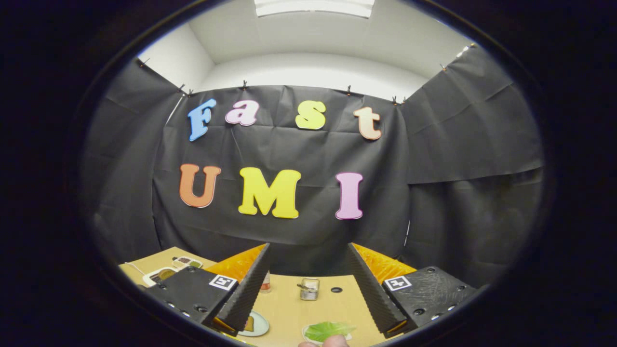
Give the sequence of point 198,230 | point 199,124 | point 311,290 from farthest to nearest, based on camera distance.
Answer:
point 199,124 > point 198,230 > point 311,290

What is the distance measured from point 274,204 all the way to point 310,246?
34.8cm

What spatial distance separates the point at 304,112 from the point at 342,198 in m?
0.674

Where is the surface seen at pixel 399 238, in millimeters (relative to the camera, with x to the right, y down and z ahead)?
(571, 469, 834)

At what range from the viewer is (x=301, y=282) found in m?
0.517

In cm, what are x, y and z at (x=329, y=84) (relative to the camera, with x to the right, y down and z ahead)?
(13.2, -83.0, 101.3)

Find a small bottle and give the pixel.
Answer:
(265,284)

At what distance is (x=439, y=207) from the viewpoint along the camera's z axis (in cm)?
63.0

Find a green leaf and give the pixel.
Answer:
[328,330]

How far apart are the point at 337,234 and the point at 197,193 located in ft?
3.084

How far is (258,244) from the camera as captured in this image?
31.38 inches

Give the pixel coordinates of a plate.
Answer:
(260, 327)

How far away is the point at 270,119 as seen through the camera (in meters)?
0.932

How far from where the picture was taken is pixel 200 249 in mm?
711

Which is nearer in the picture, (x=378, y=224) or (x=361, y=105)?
(x=378, y=224)

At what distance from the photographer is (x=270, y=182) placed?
2.876ft

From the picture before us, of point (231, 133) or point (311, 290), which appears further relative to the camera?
point (231, 133)

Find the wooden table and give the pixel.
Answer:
[337, 303]

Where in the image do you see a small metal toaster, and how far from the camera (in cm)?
(309,288), 47.3 cm

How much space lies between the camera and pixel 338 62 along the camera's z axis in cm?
106.9

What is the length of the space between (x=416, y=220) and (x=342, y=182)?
0.571 meters

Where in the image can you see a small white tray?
(308, 336)

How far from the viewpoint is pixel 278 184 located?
0.880 meters
